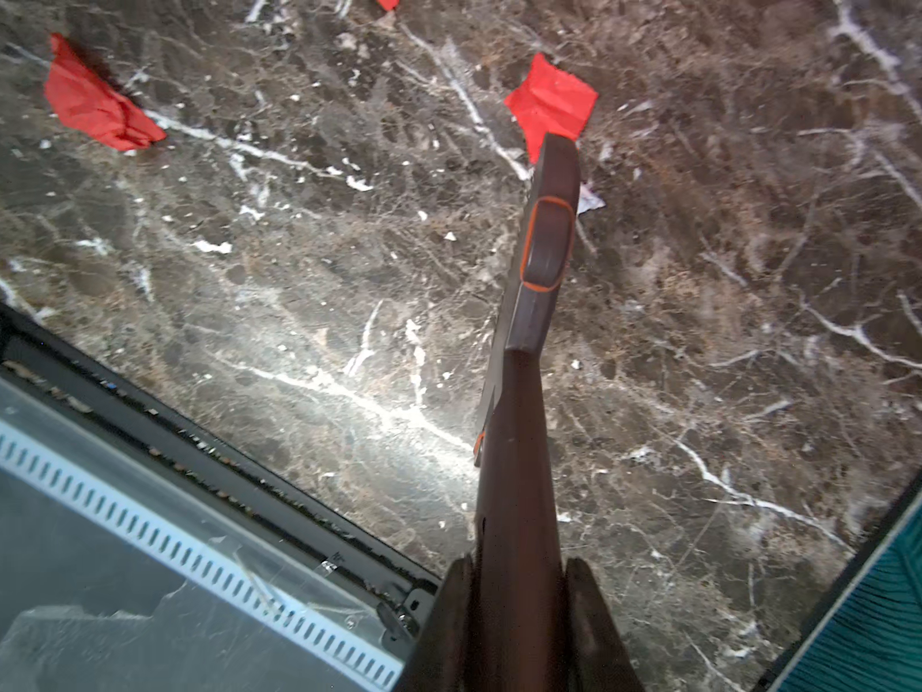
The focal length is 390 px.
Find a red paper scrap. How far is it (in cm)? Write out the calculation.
Position in the image: (90, 109)
Opposite edges: (69, 127), (109, 85)
Span in the image = sqrt((109 - 69)^2 + (127 - 85)^2) = 58 px
Real span ≈ 4.5 cm
Depth = focal length * real span / span in the image = 390 * 4.5 / 58 = 30.3 cm
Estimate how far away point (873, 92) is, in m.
0.32
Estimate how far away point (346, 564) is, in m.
0.37
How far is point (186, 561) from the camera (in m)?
0.36
